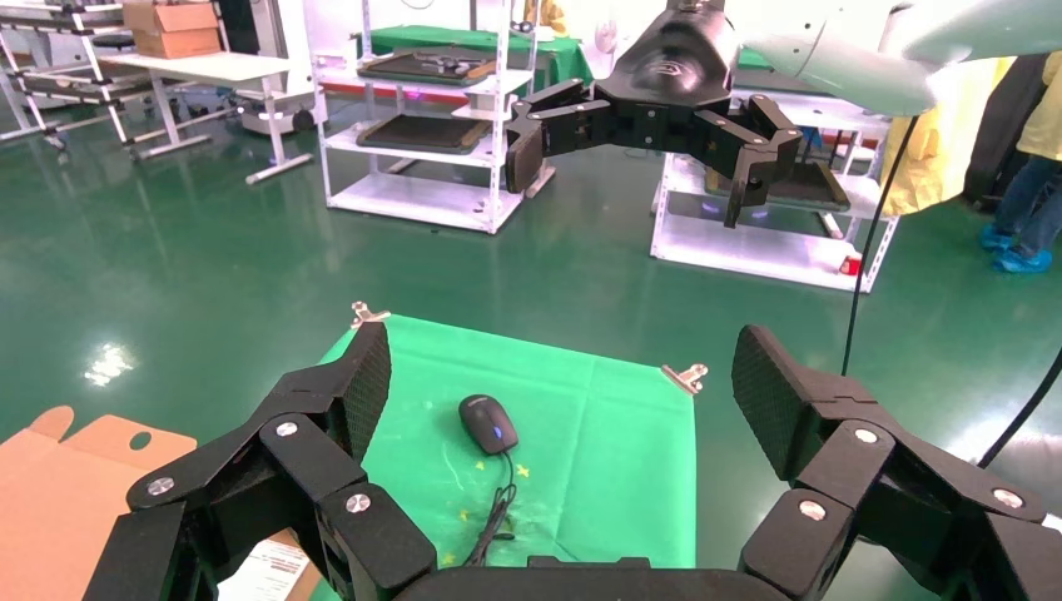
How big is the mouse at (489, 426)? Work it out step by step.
Real size ≈ 8.9 cm
Opposite edges: (471, 396), (503, 451)
Size in the image = sqrt((503 - 471)^2 + (451 - 396)^2) = 64 px
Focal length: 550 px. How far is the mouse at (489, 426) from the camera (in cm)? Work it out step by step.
Distance = focal length * real size / size in the image = 550 * 8.9 / 64 = 76.5 cm
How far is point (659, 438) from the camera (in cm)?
76.2
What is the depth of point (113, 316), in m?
2.09
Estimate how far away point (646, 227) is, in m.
2.96
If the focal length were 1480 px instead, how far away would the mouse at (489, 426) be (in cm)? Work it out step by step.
Distance = focal length * real size / size in the image = 1480 * 8.9 / 64 = 205.8 cm
